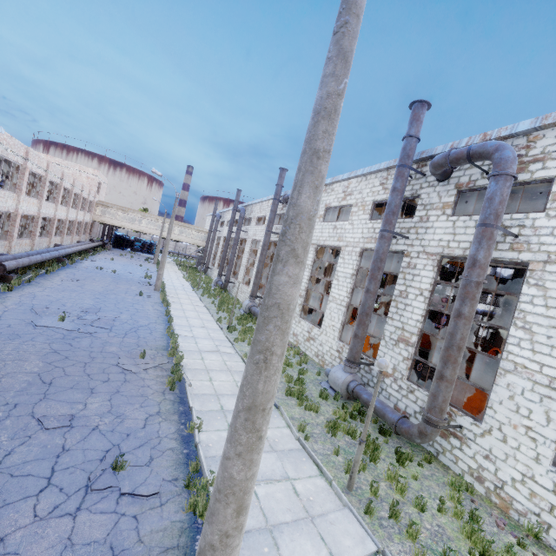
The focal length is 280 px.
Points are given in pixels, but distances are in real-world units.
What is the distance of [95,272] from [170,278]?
8.78 metres

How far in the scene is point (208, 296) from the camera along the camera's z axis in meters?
27.5

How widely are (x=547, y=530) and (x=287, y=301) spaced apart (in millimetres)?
9682

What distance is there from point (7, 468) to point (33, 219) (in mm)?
26579

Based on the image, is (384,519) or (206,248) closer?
(384,519)

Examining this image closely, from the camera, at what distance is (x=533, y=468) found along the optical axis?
23.9 feet

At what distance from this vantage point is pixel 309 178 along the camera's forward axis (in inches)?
112

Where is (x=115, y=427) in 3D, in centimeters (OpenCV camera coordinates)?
(-423, 389, 721)

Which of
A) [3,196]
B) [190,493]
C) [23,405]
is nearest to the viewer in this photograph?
[190,493]

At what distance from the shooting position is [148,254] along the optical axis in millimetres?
59156

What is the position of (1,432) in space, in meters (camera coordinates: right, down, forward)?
(-6.21, 3.46, 6.24)

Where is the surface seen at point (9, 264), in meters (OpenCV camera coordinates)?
(-16.07, -0.81, 16.67)

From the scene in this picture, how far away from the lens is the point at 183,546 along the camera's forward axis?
484cm

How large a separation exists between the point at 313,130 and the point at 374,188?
43.3 ft

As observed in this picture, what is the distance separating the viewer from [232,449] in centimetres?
300

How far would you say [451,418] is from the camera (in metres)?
9.27

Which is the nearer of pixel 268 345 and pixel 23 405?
pixel 268 345

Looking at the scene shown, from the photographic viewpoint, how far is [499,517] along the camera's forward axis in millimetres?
7367

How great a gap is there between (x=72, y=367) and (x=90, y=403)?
7.73ft

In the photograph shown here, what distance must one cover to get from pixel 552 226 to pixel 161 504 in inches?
470

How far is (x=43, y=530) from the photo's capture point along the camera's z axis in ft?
15.0

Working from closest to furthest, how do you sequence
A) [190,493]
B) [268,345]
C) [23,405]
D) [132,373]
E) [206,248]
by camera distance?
1. [268,345]
2. [190,493]
3. [23,405]
4. [132,373]
5. [206,248]

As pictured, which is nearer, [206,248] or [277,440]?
[277,440]
